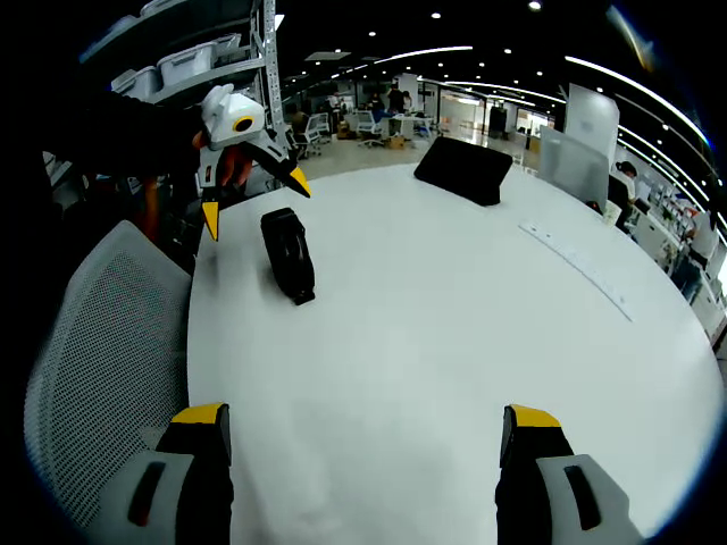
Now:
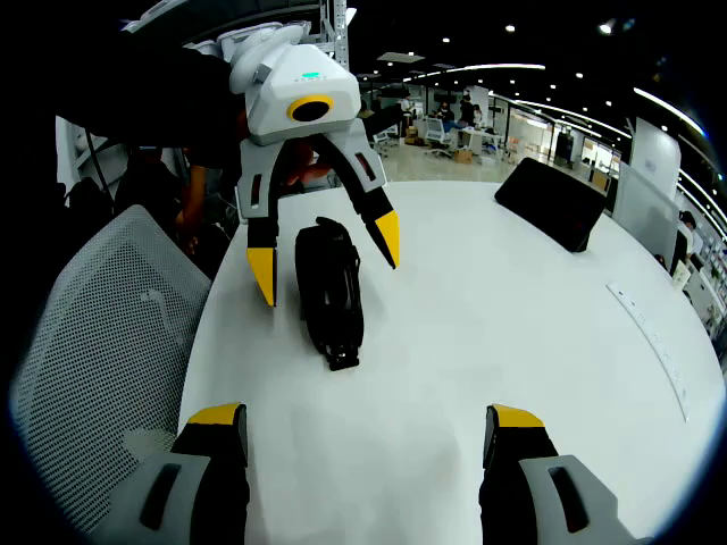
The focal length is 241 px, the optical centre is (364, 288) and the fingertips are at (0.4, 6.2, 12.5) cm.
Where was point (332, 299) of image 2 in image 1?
[290, 250]
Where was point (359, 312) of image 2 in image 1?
[311, 260]
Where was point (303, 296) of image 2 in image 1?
[271, 258]
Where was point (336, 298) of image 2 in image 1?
[296, 251]
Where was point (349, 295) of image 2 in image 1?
[301, 250]
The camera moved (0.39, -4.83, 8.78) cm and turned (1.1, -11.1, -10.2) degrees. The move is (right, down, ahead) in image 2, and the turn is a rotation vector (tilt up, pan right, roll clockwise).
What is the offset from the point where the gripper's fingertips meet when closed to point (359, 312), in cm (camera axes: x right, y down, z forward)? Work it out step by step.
Same point in image 1: (311, 260)
Lens distortion: small
Corrected for the turn = (311, 260) rotated by (-1.1, 11.1, 10.2) degrees = (364, 261)
Parallax in y = 261 − 312 = -51 px
Pixels from centre = 261 − 288 = -27 px
Depth = (focal length × move down − pixels from centre × move ahead) ÷ parallax = (241 × (-4.83) − (-27) × 8.78) ÷ (-51) = (-1164.03 − (-237.06)) ÷ (-51) = -926.97 ÷ (-51) = 18.2 cm
Right of the camera = (x − centre x) × depth ÷ focal length = (359 − 364) × 18.2 ÷ 241 = -0.4 cm
Down from the camera = (y − centre y) × depth ÷ focal length = (312 − 288) × 18.2 ÷ 241 = 1.8 cm
From the fingertips = (right, down, depth) − fingertips = (-0.4, 1.8, 18.2) − (0.4, 6.2, 12.5) = (-0.8, -4.4, 5.7) cm
Between the fingers? no
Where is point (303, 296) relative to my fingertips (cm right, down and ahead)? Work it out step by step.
Same point in image 1: (271, 258)
Lens distortion: too large to triangulate
Depth ≈ 18.3 cm
Right of the camera = (x − centre x) × depth ÷ focal length = (303 − 364) × 18.3 ÷ 241 = -4.6 cm
Down from the camera = (y − centre y) × depth ÷ focal length = (296 − 288) × 18.3 ÷ 241 = 0.6 cm
From the fingertips = (right, down, depth) − fingertips = (-4.6, 0.6, 18.3) − (0.4, 6.2, 12.5) = (-5.0, -5.6, 5.8) cm
Between the fingers? no
